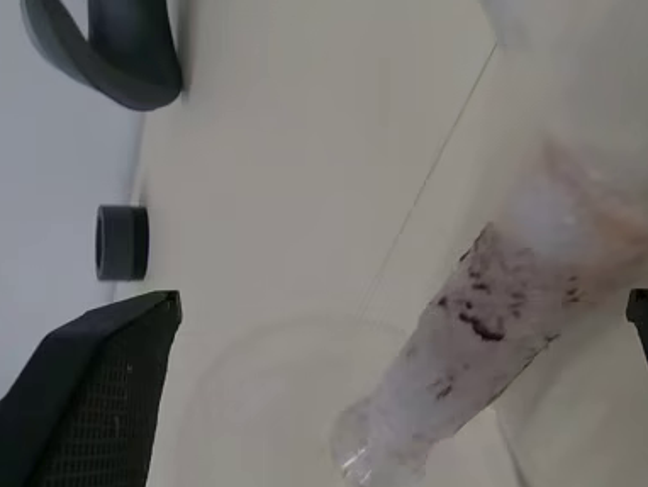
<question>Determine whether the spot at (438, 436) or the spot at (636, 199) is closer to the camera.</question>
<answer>spot at (636, 199)</answer>
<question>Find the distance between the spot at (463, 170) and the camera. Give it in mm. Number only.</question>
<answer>170</answer>
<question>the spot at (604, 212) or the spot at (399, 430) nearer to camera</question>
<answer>spot at (604, 212)</answer>
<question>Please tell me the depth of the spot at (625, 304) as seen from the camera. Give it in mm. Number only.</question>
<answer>101</answer>
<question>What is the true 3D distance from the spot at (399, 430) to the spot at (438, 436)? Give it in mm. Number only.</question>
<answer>9</answer>
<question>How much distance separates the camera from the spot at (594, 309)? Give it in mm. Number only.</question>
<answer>107</answer>
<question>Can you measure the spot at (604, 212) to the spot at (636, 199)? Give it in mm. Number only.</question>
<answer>6</answer>
